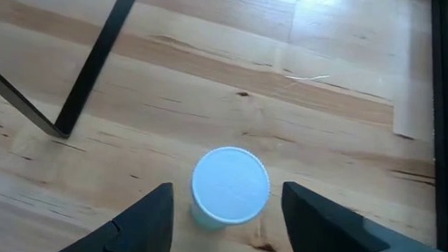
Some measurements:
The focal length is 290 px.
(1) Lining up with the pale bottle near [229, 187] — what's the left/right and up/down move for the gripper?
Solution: Left 0.3 centimetres; up 0.8 centimetres.
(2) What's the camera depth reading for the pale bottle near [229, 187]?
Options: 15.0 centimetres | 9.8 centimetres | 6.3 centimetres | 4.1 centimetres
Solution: 9.8 centimetres
